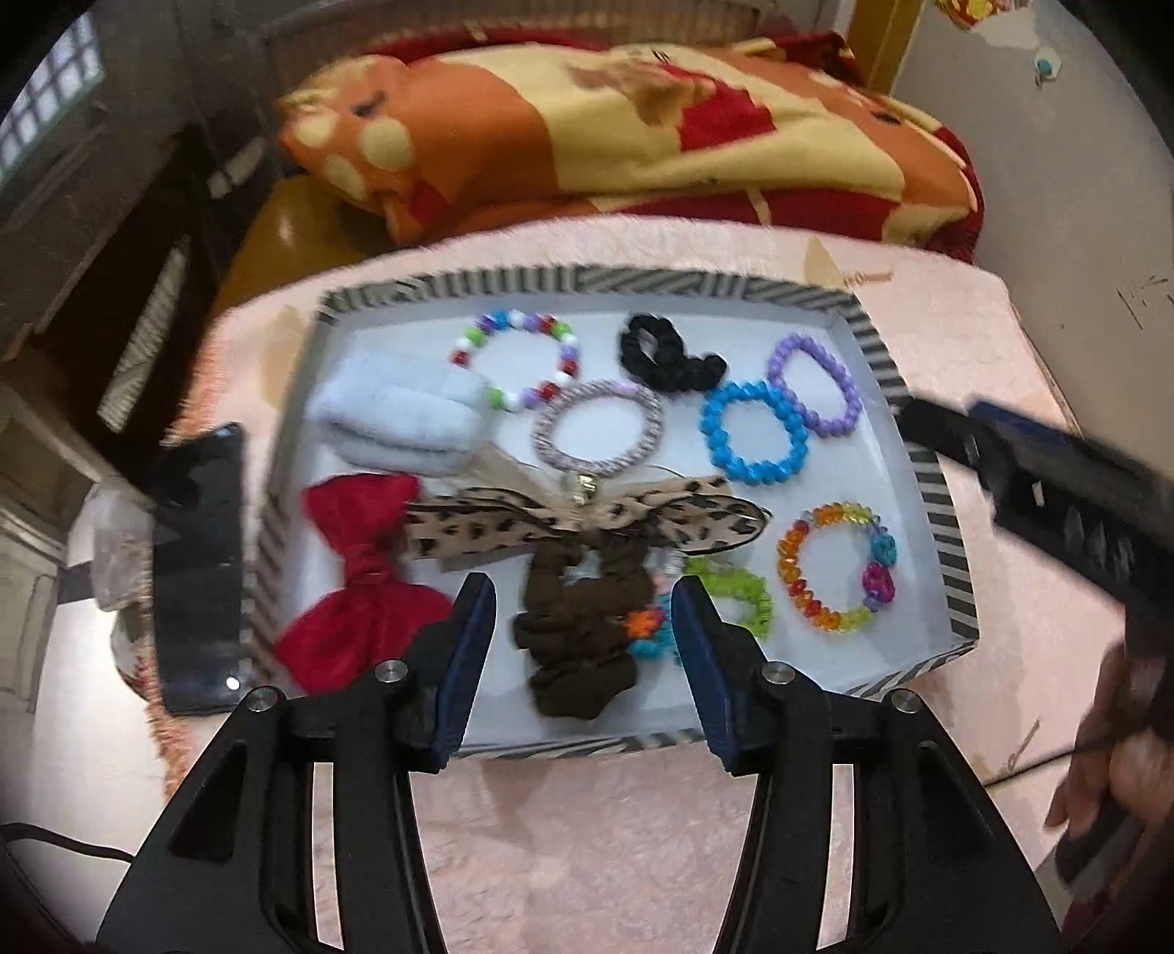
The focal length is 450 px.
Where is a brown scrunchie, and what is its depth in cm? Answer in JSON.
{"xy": [572, 627], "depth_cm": 16.3}
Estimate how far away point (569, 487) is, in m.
0.20
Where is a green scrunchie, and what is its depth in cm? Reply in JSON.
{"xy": [723, 581], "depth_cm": 18.6}
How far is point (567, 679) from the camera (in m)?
0.15
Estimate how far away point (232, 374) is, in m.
0.22
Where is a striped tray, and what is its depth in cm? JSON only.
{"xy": [422, 299], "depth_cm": 22.9}
